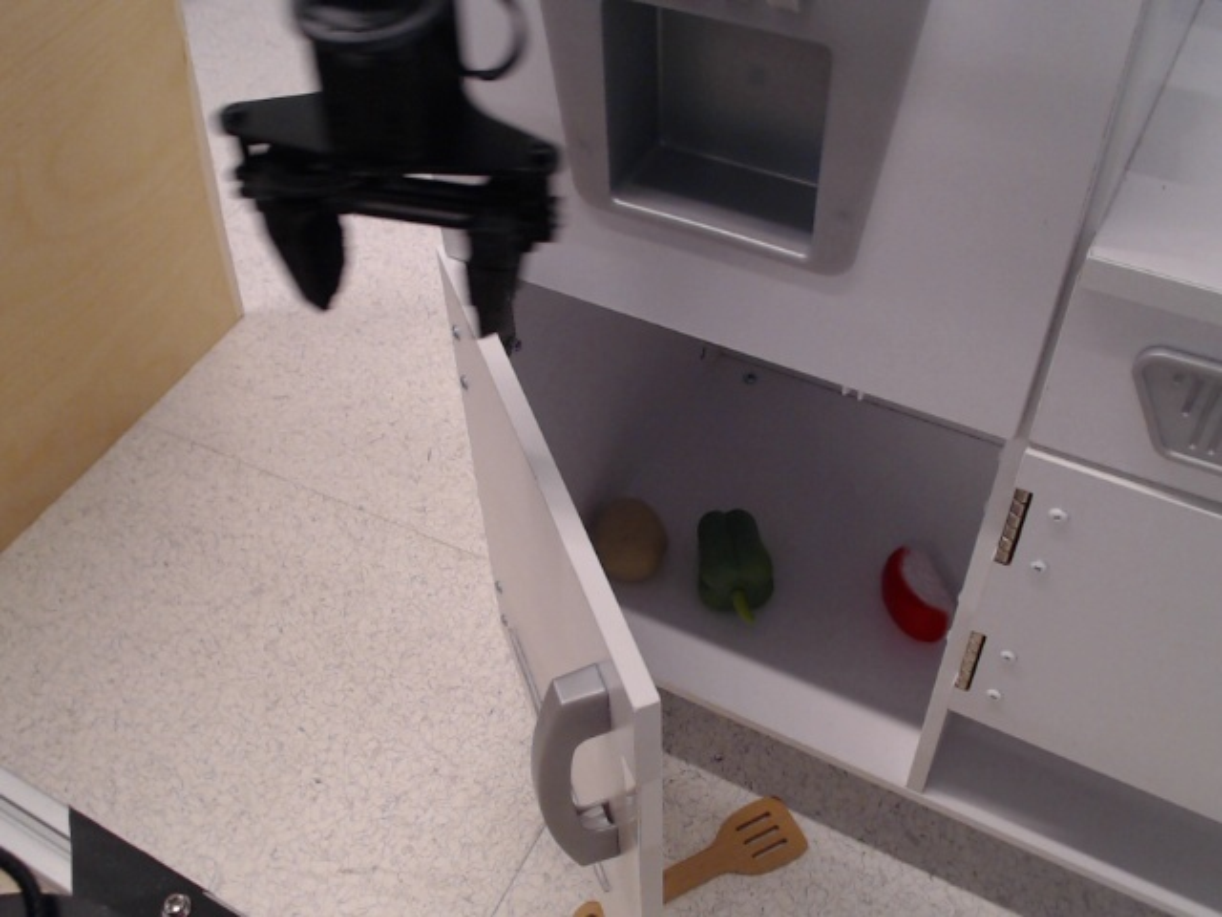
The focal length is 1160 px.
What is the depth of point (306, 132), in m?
0.34
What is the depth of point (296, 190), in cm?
35.4
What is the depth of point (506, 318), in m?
0.38
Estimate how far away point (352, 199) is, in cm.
35.8
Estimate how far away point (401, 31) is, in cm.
29.7
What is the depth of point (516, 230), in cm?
34.6
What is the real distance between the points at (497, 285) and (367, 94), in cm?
7.1
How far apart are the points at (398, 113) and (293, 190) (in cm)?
5.2
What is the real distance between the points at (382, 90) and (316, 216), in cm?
6.5
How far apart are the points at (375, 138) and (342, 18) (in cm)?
3.8
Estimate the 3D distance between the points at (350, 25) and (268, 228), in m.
0.09
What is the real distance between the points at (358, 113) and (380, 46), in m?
0.03
